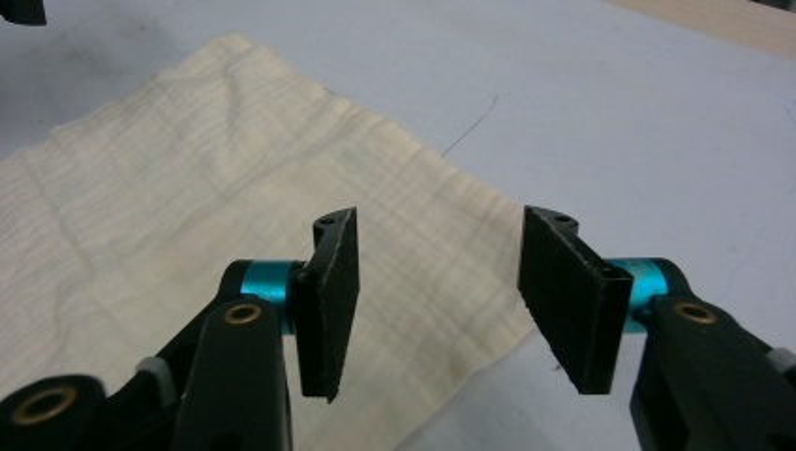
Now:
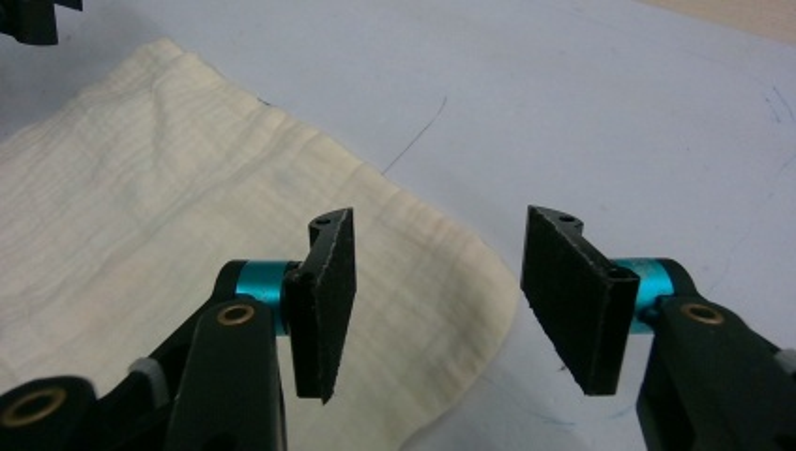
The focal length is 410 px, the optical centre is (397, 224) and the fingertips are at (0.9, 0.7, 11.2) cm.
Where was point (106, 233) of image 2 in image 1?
[185, 196]
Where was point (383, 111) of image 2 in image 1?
[441, 104]
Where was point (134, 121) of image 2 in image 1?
[209, 101]
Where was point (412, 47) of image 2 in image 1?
[465, 51]
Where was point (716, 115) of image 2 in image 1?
[740, 122]
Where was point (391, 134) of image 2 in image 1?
[448, 123]
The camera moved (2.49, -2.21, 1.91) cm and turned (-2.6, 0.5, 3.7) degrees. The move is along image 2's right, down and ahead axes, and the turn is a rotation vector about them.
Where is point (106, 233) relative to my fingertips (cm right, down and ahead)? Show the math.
In image 1: (185, 196)
Lens distortion: small
Corrected for the turn = (185, 196) rotated by (2.6, -0.5, -3.7) degrees = (178, 191)
Parallax in x = 178 - 106 = 72 px
Pixels from centre = 178 - 397 = -219 px
Depth = (focal length * move right - pixels from centre * move ahead) / parallax = (410 * 2.49 - (-219) * 1.91) / 72 = (1020.9 - (-418.29)) / 72 = 1439.19 / 72 = 20.0 cm
Right of the camera ≈ -14.4 cm
Down from the camera ≈ 0.4 cm
From the fingertips = (right, down, depth) - fingertips = (-14.4, 0.4, 20.0) - (0.9, 0.7, 11.2) = (-15.3, -0.3, 8.8) cm
Between the fingers? no
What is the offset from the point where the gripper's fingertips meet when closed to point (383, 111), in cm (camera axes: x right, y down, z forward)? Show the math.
In image 1: (441, 104)
Lens distortion: small
Corrected for the turn = (441, 104) rotated by (2.6, -0.5, -3.7) degrees = (429, 81)
Parallax in x = 429 - 383 = 46 px
Pixels from centre = 429 - 397 = 32 px
Depth = (focal length * move right - pixels from centre * move ahead) / parallax = (410 * 2.49 - 32 * 1.91) / 46 = (1020.9 - 61.12) / 46 = 959.78 / 46 = 20.9 cm
Right of the camera = (x - centre x) * depth / focal length = (383 - 397) * 20.9 / 410 = -0.7 cm
Down from the camera = (y - centre y) * depth / focal length = (111 - 224) * 20.9 / 410 = -5.8 cm
From the fingertips = (right, down, depth) - fingertips = (-0.7, -5.8, 20.9) - (0.9, 0.7, 11.2) = (-1.6, -6.5, 9.7) cm
Between the fingers? no
